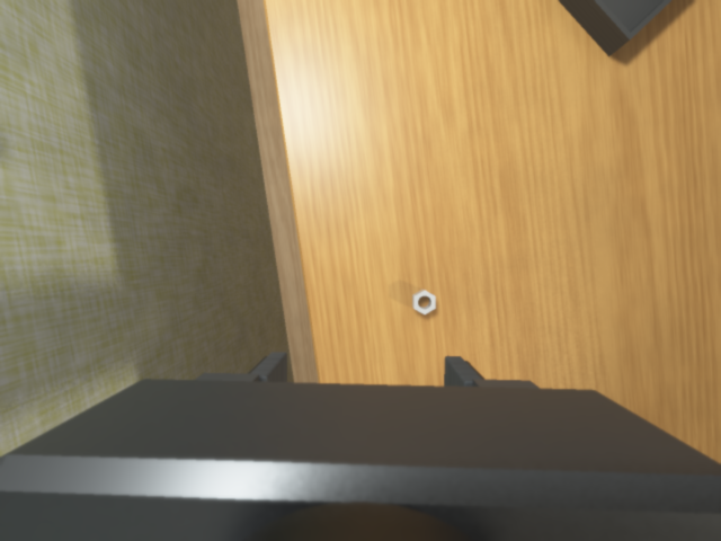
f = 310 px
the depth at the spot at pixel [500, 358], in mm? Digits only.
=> 243
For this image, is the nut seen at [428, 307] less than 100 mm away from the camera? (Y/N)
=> N
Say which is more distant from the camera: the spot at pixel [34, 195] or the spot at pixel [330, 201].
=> spot at pixel [34, 195]
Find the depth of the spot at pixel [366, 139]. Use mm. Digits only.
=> 236
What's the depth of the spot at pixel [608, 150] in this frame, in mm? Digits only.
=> 232
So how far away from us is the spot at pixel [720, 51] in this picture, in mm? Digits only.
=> 226
